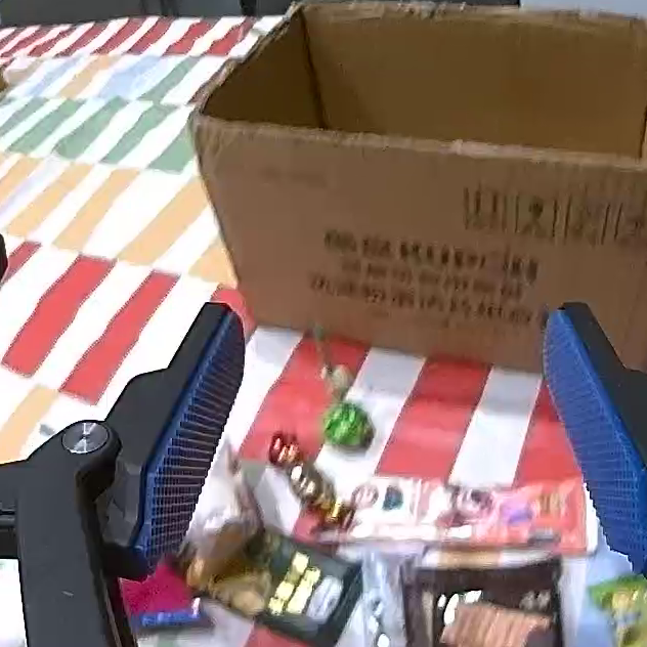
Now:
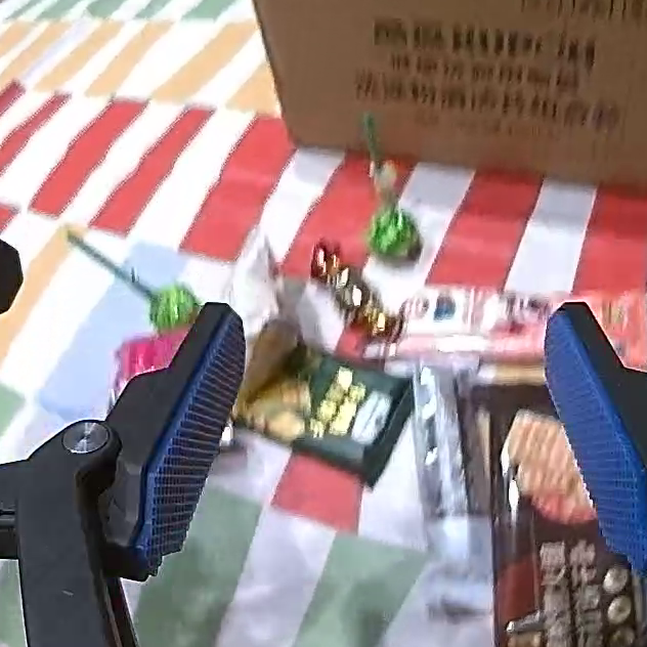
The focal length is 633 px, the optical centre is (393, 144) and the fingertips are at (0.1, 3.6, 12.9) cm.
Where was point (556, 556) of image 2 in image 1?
out of view
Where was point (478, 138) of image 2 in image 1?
[428, 332]
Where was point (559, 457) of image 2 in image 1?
[494, 639]
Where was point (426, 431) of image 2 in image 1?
[374, 612]
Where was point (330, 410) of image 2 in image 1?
[287, 589]
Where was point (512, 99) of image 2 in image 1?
[459, 303]
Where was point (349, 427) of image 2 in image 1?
[305, 606]
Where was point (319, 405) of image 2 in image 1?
[278, 585]
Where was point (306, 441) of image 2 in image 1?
[266, 617]
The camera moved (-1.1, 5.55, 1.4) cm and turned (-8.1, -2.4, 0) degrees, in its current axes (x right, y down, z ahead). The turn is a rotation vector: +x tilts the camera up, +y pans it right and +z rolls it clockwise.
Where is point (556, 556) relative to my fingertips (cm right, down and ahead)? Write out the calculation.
Match in image 1: out of view, so can't triangulate
Depth by eye ≈ 17.6 cm
Right of the camera ≈ 5.5 cm
Down from the camera ≈ 13.9 cm
From the fingertips = (right, down, depth) − fingertips = (5.5, 13.9, 17.6) − (0.1, 3.6, 12.9) = (5.4, 10.3, 4.7) cm
If I closed now, would that point be between the fingertips? no
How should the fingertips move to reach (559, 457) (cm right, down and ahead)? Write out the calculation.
Match in image 1: (494, 639)
Lens distortion: too large to triangulate
Depth by eye ≈ 20.4 cm
Right of the camera ≈ 6.0 cm
Down from the camera ≈ 11.3 cm
From the fingertips = (right, down, depth) − fingertips = (6.0, 11.3, 20.4) − (0.1, 3.6, 12.9) = (5.9, 7.7, 7.5) cm
If I closed now, would that point be between the fingertips? no
